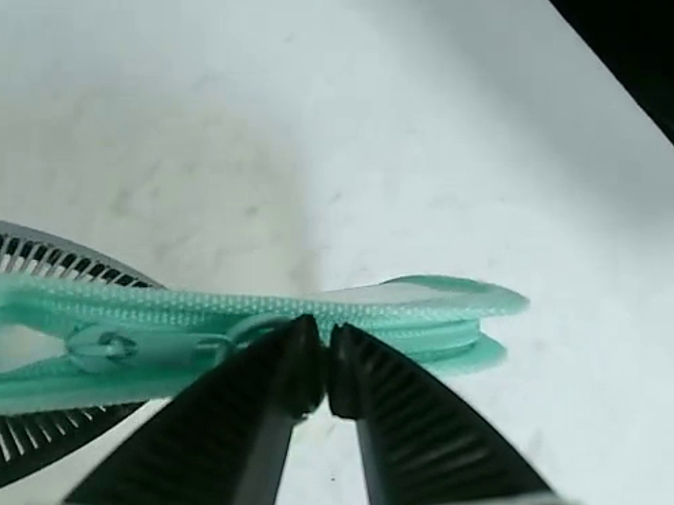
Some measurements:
farther from lens, the spot at (283, 279) or the spot at (484, 74): the spot at (484, 74)
distance from the spot at (436, 490) to the spot at (420, 146): 30.2 centimetres
the spot at (327, 214) z-depth: 34.5 centimetres
